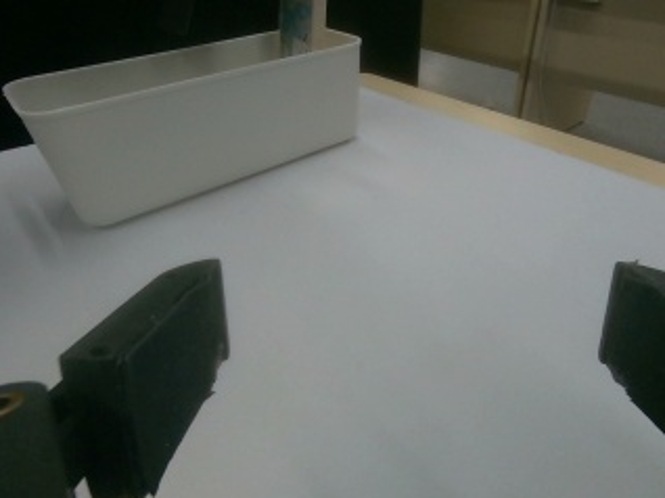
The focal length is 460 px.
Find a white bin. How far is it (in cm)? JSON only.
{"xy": [155, 126], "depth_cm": 33.1}
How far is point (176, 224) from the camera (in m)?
0.351
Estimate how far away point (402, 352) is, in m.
0.248
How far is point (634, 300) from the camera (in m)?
0.086
